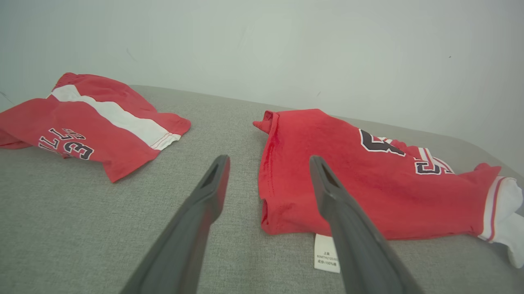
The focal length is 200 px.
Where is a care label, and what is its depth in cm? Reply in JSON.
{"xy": [327, 253], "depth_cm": 19.2}
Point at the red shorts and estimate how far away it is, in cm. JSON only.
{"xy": [94, 126], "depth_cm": 23.2}
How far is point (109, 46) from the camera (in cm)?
54.3
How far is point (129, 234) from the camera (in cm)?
17.2
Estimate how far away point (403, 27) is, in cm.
55.2
